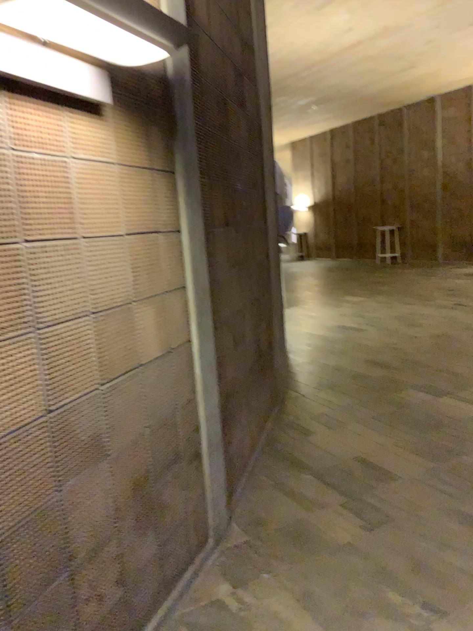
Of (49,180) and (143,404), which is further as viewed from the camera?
(143,404)

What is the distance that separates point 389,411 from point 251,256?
164 cm

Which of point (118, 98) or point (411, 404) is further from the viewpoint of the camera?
point (411, 404)

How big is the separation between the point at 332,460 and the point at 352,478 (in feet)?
0.82

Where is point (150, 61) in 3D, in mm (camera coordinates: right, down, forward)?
(-273, -792, 1680)

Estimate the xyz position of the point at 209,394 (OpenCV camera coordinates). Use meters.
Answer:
(-0.13, 0.43, 2.65)

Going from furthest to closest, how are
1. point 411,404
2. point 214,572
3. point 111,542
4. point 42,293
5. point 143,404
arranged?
point 411,404 > point 214,572 > point 143,404 > point 111,542 > point 42,293

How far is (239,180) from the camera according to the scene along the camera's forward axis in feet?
11.4

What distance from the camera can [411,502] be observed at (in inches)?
111

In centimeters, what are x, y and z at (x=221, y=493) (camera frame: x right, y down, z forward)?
(-7, 99, 282)

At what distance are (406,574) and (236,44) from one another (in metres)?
3.31

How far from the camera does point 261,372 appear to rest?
4184 millimetres

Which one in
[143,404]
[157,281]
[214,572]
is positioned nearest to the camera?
[143,404]

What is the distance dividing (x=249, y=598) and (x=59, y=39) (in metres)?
2.17

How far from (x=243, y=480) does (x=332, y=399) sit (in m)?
1.53

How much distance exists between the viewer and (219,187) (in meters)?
3.08

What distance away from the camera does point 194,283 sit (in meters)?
2.53

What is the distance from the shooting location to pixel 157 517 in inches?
85.7

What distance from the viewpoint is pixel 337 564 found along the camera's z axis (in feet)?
7.77

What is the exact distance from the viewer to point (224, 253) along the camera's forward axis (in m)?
3.14

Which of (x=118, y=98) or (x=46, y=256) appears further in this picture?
(x=118, y=98)

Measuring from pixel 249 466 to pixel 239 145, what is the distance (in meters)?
2.11

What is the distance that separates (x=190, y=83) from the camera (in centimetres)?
249
